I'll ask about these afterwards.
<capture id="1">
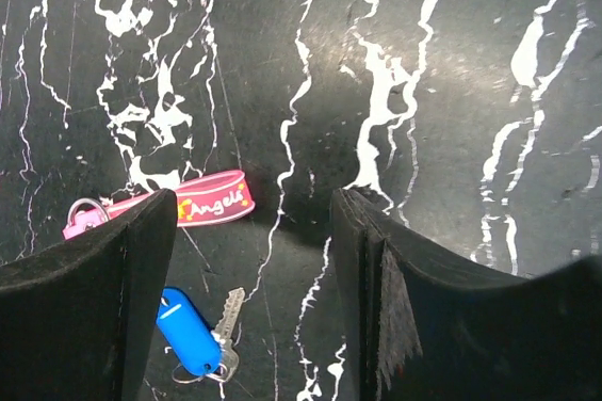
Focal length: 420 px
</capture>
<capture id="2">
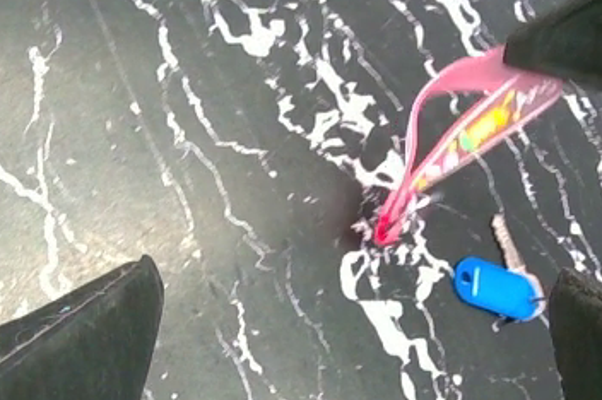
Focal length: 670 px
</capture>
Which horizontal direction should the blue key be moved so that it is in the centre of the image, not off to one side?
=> left
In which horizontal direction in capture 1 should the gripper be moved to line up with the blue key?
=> left
